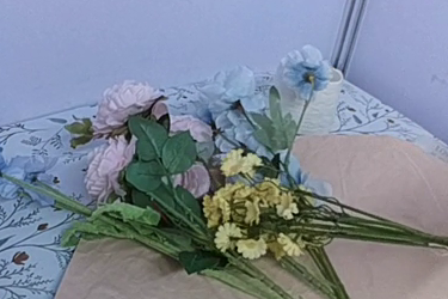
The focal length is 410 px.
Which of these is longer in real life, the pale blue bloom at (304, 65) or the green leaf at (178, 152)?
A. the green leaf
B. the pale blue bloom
B. the pale blue bloom
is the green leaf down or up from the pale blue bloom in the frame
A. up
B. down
B. down
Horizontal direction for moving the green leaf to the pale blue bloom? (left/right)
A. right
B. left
A. right
